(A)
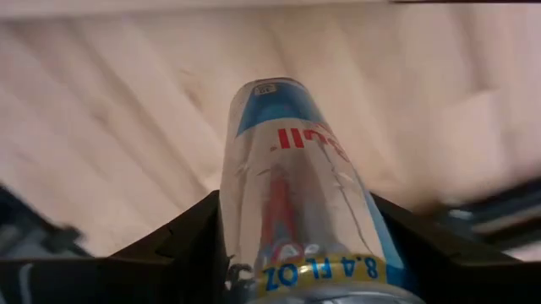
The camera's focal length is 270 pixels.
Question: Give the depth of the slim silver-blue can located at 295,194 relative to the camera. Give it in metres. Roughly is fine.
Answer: 0.07 m.

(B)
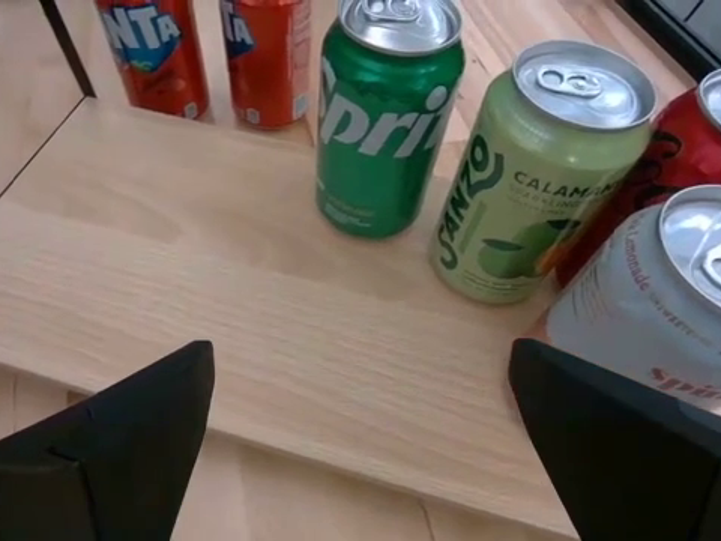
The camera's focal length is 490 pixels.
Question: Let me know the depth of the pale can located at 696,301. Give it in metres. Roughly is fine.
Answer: 0.15 m.

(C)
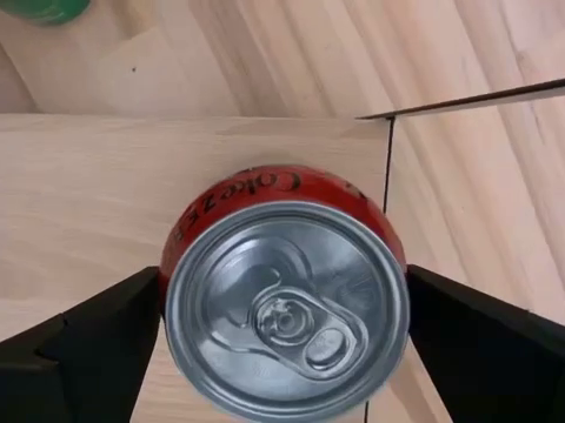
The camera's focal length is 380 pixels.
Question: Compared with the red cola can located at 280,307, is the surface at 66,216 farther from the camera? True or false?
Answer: True.

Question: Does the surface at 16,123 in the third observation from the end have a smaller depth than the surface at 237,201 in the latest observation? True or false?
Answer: False.

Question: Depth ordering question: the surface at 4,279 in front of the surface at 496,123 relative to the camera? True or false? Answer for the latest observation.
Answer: True.

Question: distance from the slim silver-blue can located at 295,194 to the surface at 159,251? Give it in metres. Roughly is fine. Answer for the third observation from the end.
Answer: 0.04 m.

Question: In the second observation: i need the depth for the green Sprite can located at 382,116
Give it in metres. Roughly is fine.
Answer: 0.22 m.

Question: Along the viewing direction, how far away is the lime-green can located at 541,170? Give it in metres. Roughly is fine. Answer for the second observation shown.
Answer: 0.19 m.

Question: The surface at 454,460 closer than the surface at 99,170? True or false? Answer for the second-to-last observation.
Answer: True.

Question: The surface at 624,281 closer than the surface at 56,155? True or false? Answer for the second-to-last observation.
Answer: True.

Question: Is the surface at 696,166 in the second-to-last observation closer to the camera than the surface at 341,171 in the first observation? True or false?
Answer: False.

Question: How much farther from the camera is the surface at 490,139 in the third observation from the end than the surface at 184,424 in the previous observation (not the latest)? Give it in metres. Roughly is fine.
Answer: 0.17 m.

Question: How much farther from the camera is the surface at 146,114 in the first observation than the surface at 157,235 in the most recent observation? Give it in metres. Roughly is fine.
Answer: 0.05 m.

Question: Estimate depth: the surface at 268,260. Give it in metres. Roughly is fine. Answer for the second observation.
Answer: 0.29 m.

